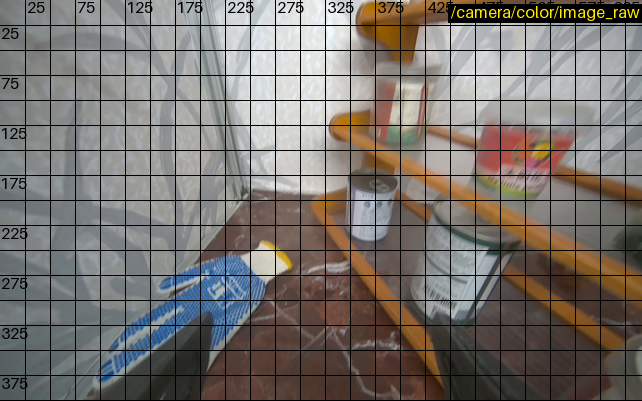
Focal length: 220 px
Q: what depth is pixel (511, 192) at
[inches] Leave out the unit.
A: 7.4
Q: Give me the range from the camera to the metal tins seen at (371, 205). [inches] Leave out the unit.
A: 12.8
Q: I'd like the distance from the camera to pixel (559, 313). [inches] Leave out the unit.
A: 10.1
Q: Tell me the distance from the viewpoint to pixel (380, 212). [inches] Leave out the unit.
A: 13.1
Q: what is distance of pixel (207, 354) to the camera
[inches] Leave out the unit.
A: 3.6
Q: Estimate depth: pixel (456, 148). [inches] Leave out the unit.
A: 11.4
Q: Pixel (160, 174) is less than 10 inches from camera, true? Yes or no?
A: no
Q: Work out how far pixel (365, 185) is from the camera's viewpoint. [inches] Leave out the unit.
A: 13.1
